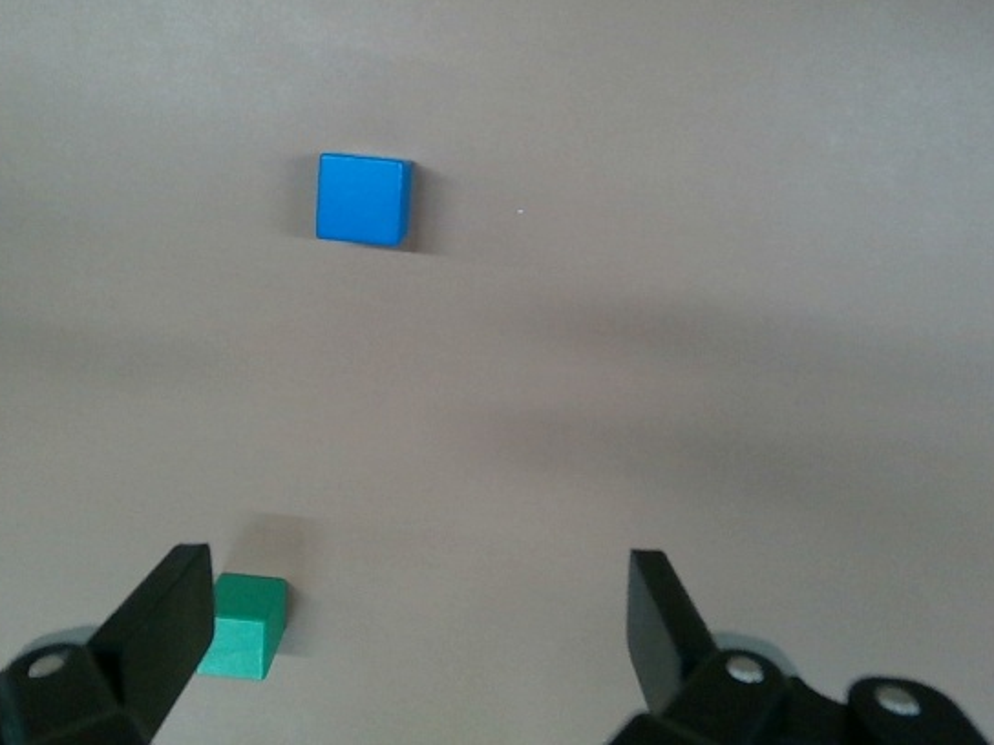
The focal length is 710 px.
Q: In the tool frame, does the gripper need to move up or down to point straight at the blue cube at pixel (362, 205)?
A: up
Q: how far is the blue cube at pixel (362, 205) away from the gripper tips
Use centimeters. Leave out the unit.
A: 28.2
